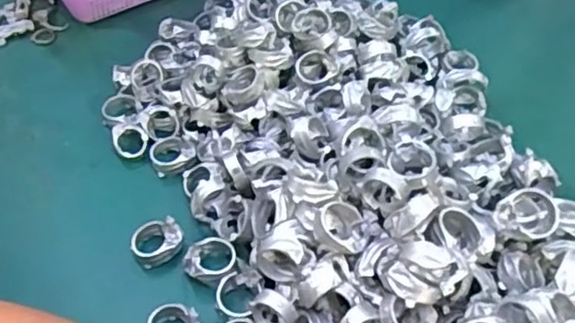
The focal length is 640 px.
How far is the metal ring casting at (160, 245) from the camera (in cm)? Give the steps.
Endpoints: (132, 255), (182, 230)
Real size ≈ 3.2 cm
Size in pixels = √((182 - 132)² + (255 - 230)²) = 56 px
Depth = focal length · real size / size in pixels = 640 · 3.2 / 56 = 36.6 cm
